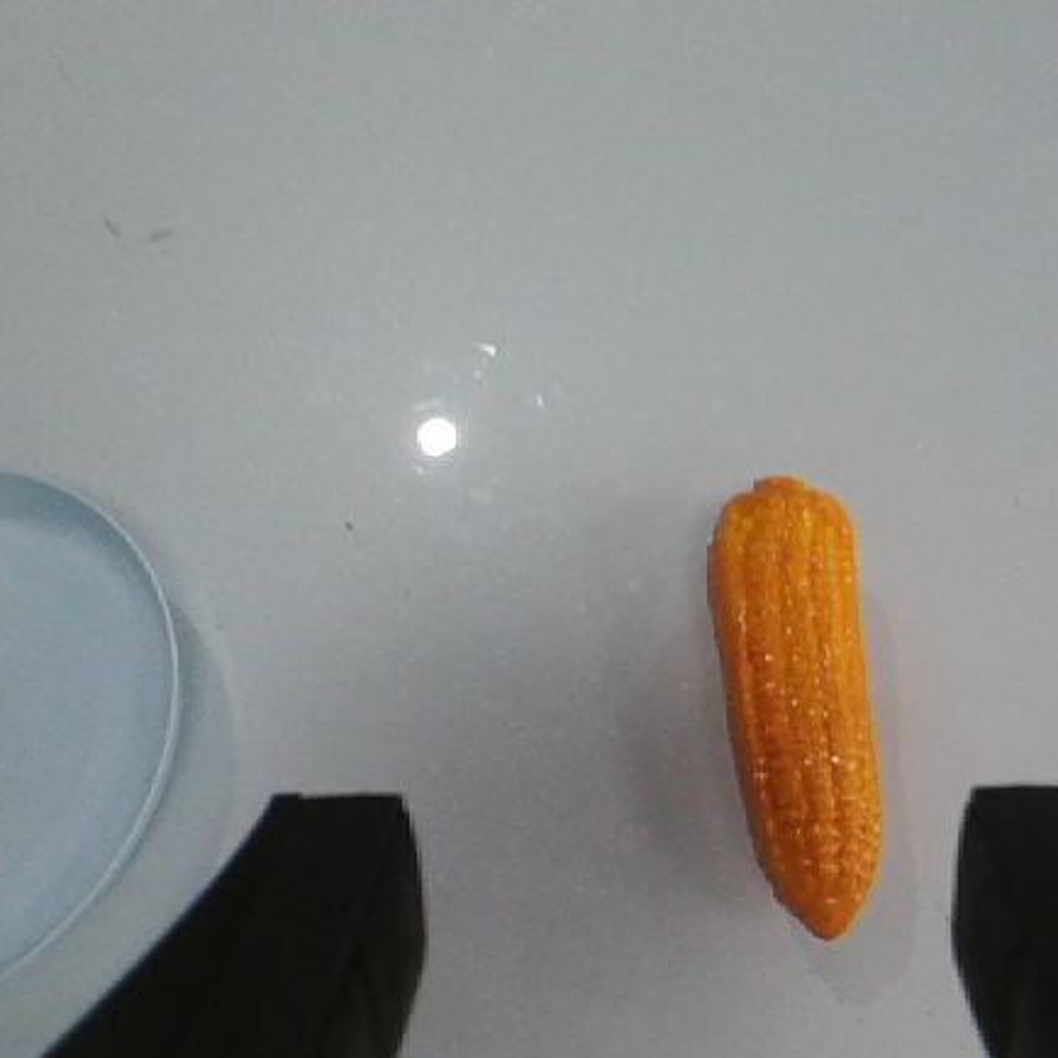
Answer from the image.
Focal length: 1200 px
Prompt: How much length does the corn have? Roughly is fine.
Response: around 14 centimeters

